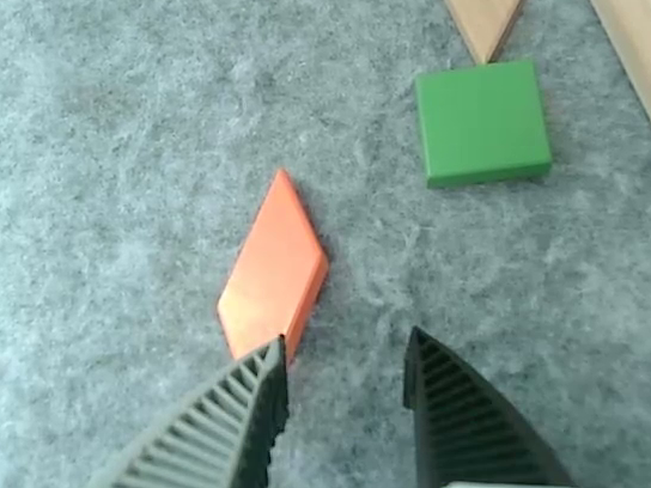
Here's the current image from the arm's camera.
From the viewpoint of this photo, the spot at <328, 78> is 17 centimeters away.
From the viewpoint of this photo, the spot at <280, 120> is 17 centimeters away.
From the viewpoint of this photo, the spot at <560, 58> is 16 centimeters away.
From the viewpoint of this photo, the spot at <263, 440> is 10 centimeters away.
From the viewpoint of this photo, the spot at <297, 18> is 18 centimeters away.
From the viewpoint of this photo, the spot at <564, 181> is 15 centimeters away.
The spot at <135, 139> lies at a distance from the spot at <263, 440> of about 11 centimeters.
